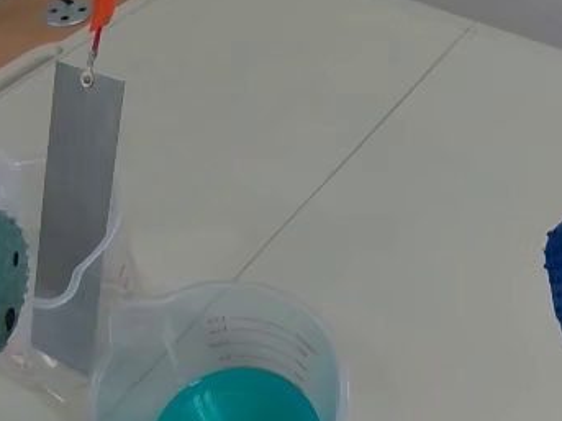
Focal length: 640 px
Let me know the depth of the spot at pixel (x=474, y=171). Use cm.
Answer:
approx. 43.1 cm
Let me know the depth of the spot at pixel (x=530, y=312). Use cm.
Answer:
approx. 35.8 cm
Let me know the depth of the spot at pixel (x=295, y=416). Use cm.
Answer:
approx. 29.9 cm
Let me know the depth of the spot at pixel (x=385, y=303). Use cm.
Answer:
approx. 37.0 cm
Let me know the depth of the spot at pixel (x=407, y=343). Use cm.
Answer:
approx. 35.2 cm
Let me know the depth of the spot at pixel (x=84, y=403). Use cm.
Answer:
approx. 34.1 cm
